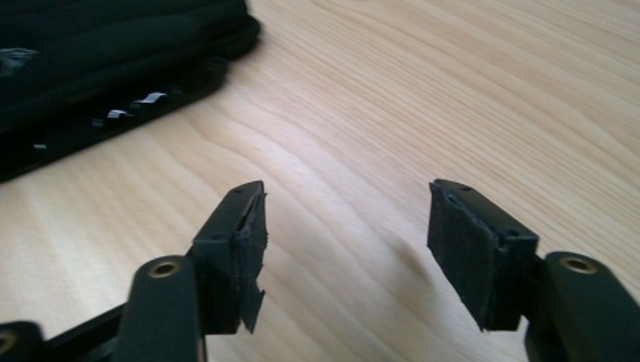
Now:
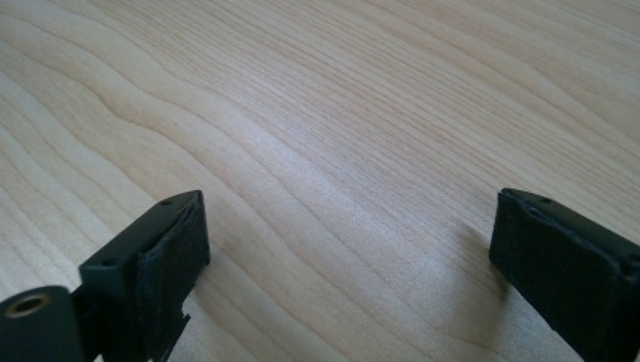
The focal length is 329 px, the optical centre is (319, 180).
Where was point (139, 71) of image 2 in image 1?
[224, 100]
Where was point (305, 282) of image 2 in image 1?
[373, 297]
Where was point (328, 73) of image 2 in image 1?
[391, 107]
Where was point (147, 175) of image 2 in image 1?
hidden
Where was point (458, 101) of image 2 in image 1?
[513, 138]
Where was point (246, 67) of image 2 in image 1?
[317, 99]
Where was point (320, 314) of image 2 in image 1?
[387, 326]
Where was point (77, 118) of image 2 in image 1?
[174, 140]
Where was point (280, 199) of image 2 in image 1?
[349, 221]
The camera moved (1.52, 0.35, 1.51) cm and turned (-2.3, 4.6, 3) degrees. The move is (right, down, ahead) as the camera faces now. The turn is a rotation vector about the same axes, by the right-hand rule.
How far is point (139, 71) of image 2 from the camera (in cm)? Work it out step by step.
Match in image 1: (224, 100)
Lens distortion: small
Without the rotation = (224, 100) rotated by (2.3, -4.6, -3) degrees = (189, 89)
Parallax in x = 189 − 139 = 50 px
Pixels from centre = 189 − 319 = -130 px
Depth = (focal length × move right − pixels from centre × move ahead) / parallax = (329 × 1.52 − (-130) × 1.51) / 50 = (500.08 − (-196.3)) / 50 = 696.38 / 50 = 13.9 cm
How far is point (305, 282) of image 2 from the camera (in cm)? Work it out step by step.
Match in image 1: (373, 297)
Lens distortion: small
Without the rotation = (373, 297) rotated by (2.3, -4.6, -3) degrees = (351, 279)
Parallax in x = 351 − 305 = 46 px
Pixels from centre = 351 − 319 = 32 px
Depth = (focal length × move right − pixels from centre × move ahead) / parallax = (329 × 1.52 − 32 × 1.51) / 46 = (500.08 − 48.32) / 46 = 451.76 / 46 = 9.8 cm
